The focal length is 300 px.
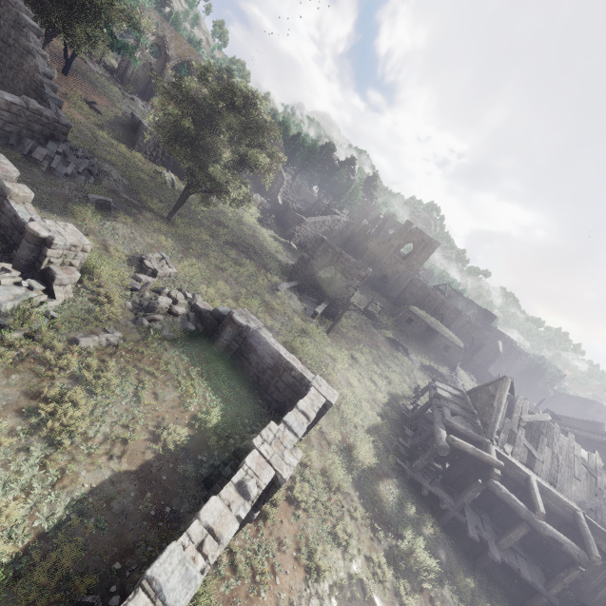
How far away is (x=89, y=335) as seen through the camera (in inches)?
390

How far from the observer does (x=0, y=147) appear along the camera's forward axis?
48.2ft

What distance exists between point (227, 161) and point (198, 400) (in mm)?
13504

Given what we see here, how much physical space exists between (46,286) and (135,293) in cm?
323

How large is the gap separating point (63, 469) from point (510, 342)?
241ft

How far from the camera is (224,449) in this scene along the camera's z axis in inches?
401

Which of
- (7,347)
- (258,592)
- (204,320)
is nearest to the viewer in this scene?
(258,592)

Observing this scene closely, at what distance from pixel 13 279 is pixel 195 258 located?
10.9 m

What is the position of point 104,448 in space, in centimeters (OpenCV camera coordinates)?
(-511, 374, 781)

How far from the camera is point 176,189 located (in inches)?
1064

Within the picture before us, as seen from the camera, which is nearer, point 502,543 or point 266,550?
point 266,550

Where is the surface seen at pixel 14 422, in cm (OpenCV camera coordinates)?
(-665, 276, 701)

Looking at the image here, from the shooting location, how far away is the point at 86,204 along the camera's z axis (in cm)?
1574

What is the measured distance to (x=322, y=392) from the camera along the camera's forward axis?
12.5 m

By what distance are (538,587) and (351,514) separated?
967 centimetres

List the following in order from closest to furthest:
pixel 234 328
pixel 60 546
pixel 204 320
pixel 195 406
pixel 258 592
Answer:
pixel 60 546, pixel 258 592, pixel 195 406, pixel 234 328, pixel 204 320

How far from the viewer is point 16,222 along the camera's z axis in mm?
10446

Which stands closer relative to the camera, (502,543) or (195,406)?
(195,406)

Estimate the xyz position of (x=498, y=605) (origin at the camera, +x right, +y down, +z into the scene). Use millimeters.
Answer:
(8219, 12688, 12775)

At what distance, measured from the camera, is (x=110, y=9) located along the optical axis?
2081 centimetres

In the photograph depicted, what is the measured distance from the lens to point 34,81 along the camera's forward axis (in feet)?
54.0

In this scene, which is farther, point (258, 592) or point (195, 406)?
point (195, 406)

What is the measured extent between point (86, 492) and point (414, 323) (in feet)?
121
